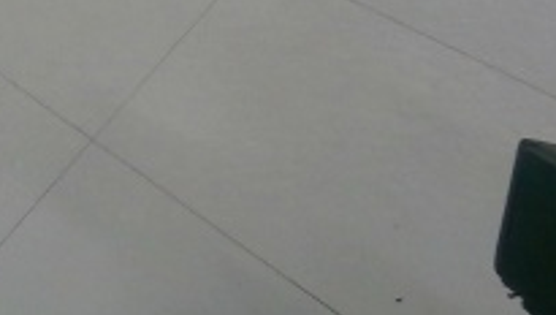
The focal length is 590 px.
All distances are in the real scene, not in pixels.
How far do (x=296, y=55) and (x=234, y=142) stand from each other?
3.8 cm

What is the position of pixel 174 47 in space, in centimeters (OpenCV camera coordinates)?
(-3.6, -3.8, 20.1)

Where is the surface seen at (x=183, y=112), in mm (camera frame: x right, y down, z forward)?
(-31, -15, 191)

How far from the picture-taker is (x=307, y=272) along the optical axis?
172 millimetres

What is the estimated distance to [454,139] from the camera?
18.9 centimetres

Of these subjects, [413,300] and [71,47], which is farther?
[71,47]

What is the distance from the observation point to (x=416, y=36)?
0.204 meters

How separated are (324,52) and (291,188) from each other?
1.94 inches

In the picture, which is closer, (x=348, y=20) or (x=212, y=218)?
(x=212, y=218)

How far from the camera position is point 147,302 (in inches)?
6.59

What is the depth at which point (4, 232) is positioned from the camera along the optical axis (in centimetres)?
17.4

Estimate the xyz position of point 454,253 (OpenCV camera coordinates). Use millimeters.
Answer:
(47, 26, 175)

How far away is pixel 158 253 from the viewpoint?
17.3 cm

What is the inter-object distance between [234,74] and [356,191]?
55mm

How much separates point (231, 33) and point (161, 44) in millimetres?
25

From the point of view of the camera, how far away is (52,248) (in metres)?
0.172

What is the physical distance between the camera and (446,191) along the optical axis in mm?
183

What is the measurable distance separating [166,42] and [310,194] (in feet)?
0.239

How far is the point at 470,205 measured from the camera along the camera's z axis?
7.14 inches

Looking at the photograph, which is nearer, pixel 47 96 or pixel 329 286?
pixel 329 286
